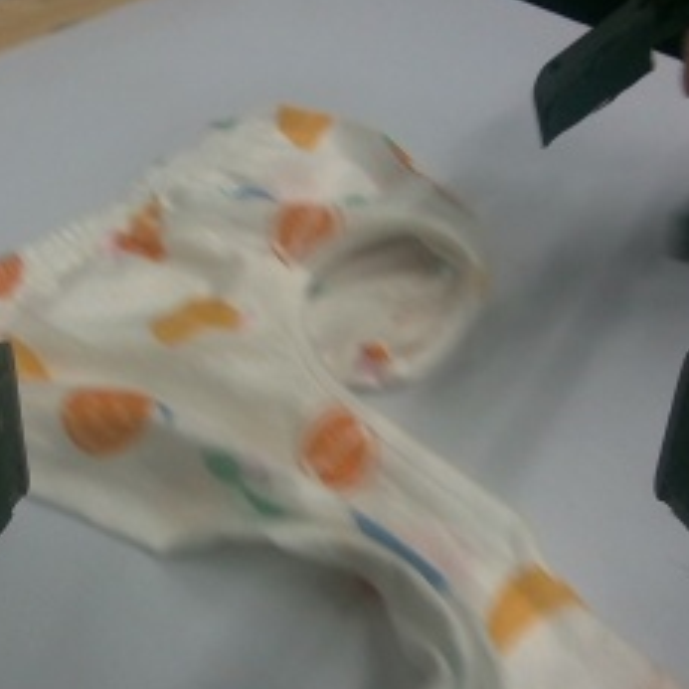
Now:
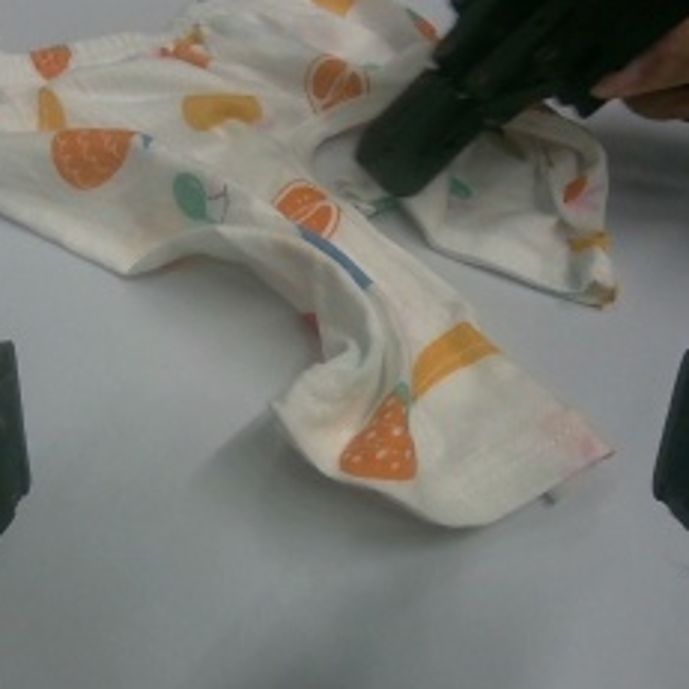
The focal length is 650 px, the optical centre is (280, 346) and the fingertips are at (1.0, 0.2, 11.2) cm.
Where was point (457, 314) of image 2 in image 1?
[518, 547]
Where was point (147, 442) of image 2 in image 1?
out of view
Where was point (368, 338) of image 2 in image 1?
[457, 655]
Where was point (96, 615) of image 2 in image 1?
out of view
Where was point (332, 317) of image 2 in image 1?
[405, 609]
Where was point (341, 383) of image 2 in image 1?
out of view
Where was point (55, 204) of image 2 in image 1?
[71, 473]
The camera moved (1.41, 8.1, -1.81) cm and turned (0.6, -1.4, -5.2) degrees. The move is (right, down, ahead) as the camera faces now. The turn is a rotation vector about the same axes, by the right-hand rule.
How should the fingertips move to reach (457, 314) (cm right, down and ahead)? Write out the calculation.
Same point in image 1: (518, 547)
Lens distortion: small
Without the rotation = (518, 547) rotated by (-0.6, 1.4, 5.2) degrees = (517, 578)
Parallax in y = 578 − 314 = 264 px
Pixels from centre = 578 − 346 = 232 px
Depth = (focal length × move down − pixels from centre × move ahead) / parallax = (650 × 8.1 − 232 × (-1.81)) / 264 = (5265 − (-419.92)) / 264 = 5684.92 / 264 = 21.5 cm
Right of the camera = (x − centre x) × depth / focal length = (457 − 280) × 21.5 / 650 = 5.9 cm
Down from the camera = (y − centre y) × depth / focal length = (314 − 346) × 21.5 / 650 = -1.1 cm
From the fingertips = (right, down, depth) − fingertips = (5.9, -1.1, 21.5) − (1.0, 0.2, 11.2) = (4.9, -1.3, 10.3) cm
Between the fingers? no
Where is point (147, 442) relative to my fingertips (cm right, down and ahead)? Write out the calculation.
Same point in image 1: out of view, so can't triangulate
Depth by eye ≈ 17.4 cm
Right of the camera = (x − centre x) × depth / focal length = (147 − 280) × 17.4 / 650 = -3.6 cm
Down from the camera = (y − centre y) × depth / focal length = (442 − 346) × 17.4 / 650 = 2.6 cm
From the fingertips = (right, down, depth) − fingertips = (-3.6, 2.6, 17.4) − (1.0, 0.2, 11.2) = (-4.6, 2.4, 6.2) cm
Between the fingers? no
